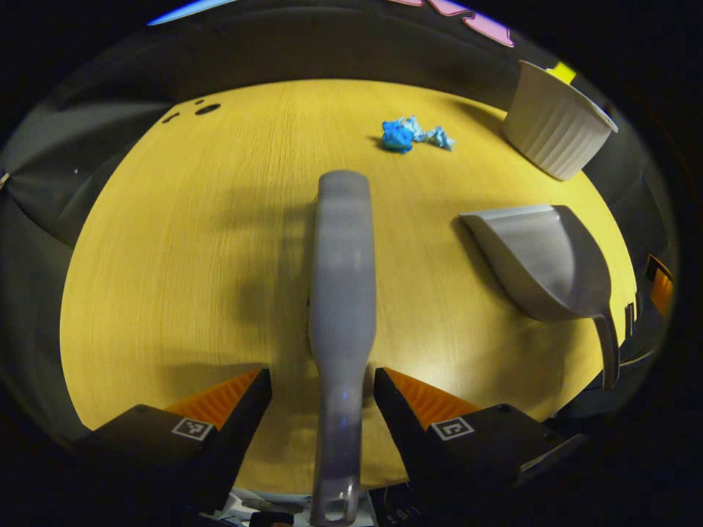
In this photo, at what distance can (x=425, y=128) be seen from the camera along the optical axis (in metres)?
0.304

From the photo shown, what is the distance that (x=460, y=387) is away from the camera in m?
0.146

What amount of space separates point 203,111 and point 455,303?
20.84 inches

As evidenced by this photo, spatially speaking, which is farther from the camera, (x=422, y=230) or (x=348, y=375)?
(x=422, y=230)

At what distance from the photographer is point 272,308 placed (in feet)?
0.518

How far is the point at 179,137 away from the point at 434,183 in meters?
0.385

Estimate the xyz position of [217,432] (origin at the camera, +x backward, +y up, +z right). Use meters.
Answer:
(-0.056, -0.074, -0.048)

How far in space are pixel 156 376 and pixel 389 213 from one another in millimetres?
262

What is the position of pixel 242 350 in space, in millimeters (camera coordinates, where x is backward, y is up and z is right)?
(-141, -70, -75)

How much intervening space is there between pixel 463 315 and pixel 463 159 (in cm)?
24.5

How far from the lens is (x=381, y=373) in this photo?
0.431 feet

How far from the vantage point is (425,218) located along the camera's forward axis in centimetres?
21.4

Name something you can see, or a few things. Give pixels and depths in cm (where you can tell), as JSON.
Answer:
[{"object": "grey small broom", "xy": [340, 292]}, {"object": "yellow wooden desktop", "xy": [183, 241], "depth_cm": 17.2}, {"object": "white ribbed garbage bin", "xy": [553, 121]}]

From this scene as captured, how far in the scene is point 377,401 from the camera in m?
0.127

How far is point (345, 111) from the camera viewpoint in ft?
0.980

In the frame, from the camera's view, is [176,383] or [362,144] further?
[362,144]

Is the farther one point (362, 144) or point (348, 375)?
point (362, 144)

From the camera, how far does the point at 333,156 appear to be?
0.790ft
